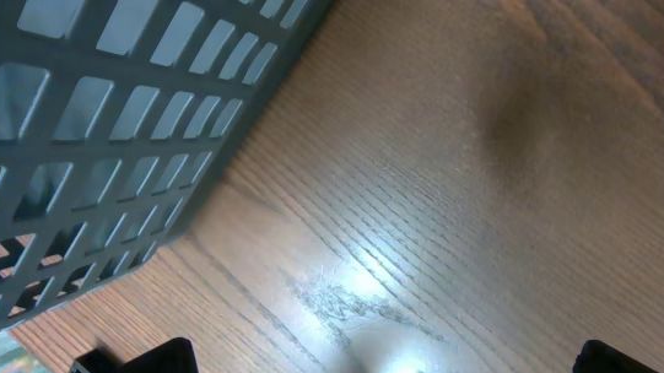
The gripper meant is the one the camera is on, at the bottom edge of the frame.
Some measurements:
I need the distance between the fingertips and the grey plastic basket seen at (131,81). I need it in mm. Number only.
134
